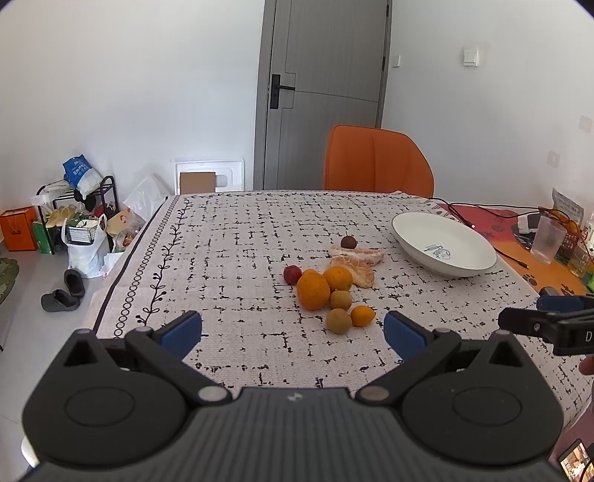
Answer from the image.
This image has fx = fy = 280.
<question>delta depth the spot at (293, 35) vs the spot at (195, 232)?
a) 0.933 metres
b) 3.657 metres
c) 1.471 metres
d) 2.319 metres</question>
<answer>a) 0.933 metres</answer>
<question>Determine the additional camera distance of the spot at (269, 274) over the spot at (163, 302).
a) 0.068 metres
b) 0.009 metres
c) 0.034 metres
d) 0.017 metres</question>
<answer>a) 0.068 metres</answer>
<question>From where this photo was taken, how far away is the spot at (451, 104)?
a) 1.099 metres
b) 1.667 metres</question>
<answer>a) 1.099 metres</answer>
<question>Tell which is farther away: the spot at (106, 423) or the spot at (181, 168).
a) the spot at (181, 168)
b) the spot at (106, 423)</question>
<answer>a) the spot at (181, 168)</answer>
<question>How far off is the spot at (181, 168) from the spot at (106, 423)?
a) 2.665 metres
b) 5.339 metres
c) 1.883 metres
d) 3.772 metres</question>
<answer>c) 1.883 metres</answer>
